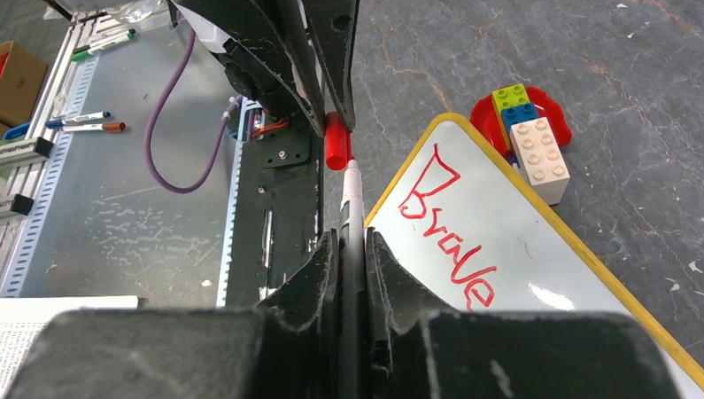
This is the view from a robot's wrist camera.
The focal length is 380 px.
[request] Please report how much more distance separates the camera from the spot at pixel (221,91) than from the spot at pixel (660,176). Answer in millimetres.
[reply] 241 millimeters
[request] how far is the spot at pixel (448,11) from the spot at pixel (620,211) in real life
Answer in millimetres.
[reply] 342 millimeters
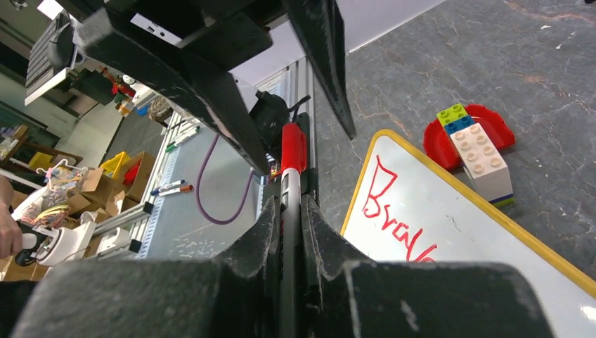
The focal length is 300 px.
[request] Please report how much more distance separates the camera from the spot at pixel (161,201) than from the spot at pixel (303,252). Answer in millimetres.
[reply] 699 millimeters
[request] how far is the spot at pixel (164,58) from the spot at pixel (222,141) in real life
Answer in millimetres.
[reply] 661 millimeters
